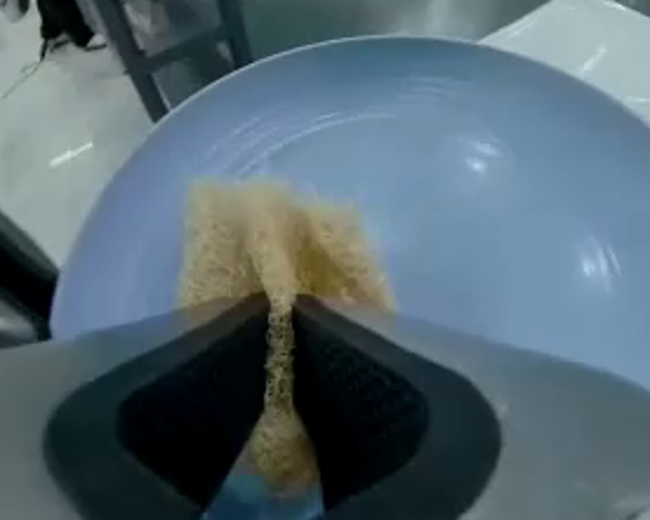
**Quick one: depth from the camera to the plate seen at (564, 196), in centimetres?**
15.0 cm or so.

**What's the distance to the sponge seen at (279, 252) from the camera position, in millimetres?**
116 mm or so.

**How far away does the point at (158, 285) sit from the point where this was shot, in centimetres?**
The point at (158, 285) sits about 13.9 cm away.

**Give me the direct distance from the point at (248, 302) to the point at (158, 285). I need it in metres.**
I get 0.050 m.

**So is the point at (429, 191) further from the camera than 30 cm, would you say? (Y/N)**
N

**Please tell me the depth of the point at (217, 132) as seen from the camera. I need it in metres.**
Somewhere near 0.156 m.

